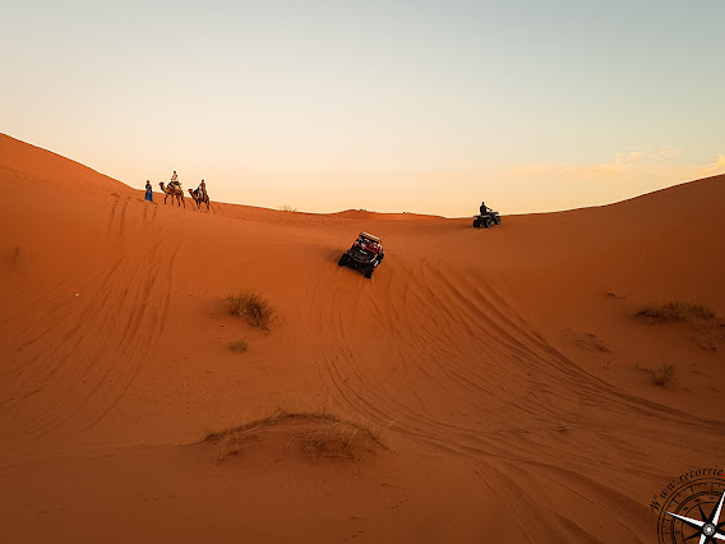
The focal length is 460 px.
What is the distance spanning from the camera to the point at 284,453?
4.94 metres

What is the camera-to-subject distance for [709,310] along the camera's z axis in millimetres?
11156

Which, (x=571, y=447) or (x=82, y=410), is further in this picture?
(x=82, y=410)

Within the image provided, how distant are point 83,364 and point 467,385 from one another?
746 centimetres

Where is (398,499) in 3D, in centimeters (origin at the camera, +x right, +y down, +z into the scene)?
(34, 210, 427)

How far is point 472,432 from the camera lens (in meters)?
7.01

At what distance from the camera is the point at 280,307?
12389 mm

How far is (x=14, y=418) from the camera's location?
7155 millimetres

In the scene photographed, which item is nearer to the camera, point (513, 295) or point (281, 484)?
point (281, 484)

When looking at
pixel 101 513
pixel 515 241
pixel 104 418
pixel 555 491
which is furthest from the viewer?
pixel 515 241

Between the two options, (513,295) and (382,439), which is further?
(513,295)

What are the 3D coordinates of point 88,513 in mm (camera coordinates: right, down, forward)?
(-2361, 2089, 4051)

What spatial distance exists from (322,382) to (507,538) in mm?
5716

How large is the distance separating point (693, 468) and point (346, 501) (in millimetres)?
4512

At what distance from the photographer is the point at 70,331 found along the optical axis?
995 cm

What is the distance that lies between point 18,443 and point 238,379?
345cm

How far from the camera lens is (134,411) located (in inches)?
296

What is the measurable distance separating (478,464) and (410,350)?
563cm

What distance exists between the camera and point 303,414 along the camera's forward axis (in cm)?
634

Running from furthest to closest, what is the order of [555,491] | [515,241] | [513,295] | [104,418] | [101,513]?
[515,241], [513,295], [104,418], [555,491], [101,513]

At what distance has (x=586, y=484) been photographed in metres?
4.98

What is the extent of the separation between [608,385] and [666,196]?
1610cm

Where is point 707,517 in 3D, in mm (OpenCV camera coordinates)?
(3225, 2295, 4269)
